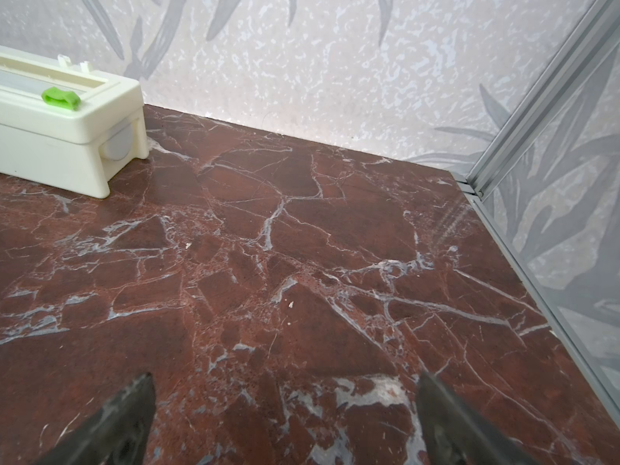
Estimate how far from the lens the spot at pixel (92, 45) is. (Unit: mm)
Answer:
356 mm
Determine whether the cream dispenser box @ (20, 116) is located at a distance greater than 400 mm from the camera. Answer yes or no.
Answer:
No
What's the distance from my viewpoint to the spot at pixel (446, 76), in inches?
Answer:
15.9 in
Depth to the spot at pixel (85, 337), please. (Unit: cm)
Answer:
15.4 cm
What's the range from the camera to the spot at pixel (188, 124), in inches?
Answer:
14.1 in
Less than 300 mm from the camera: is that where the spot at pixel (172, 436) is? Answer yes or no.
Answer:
Yes
